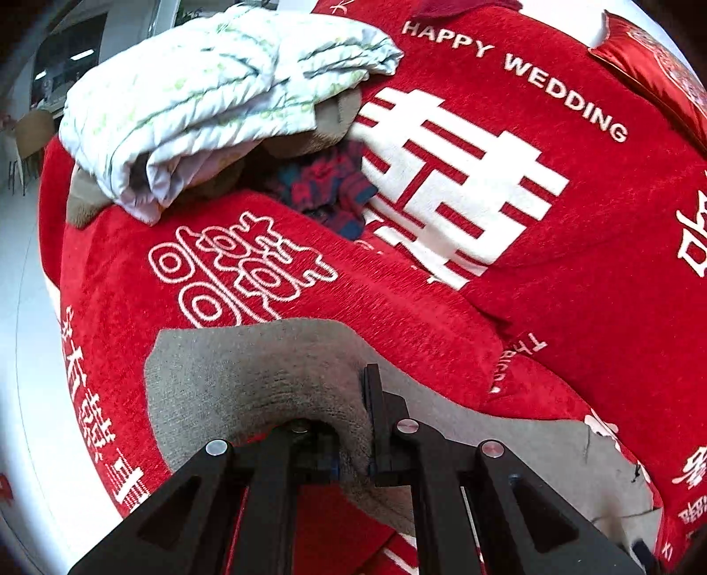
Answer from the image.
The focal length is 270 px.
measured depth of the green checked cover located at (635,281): No green checked cover visible
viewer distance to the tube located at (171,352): Not visible
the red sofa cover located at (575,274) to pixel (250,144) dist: 48.4cm
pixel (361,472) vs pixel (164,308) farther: Pixel (164,308)
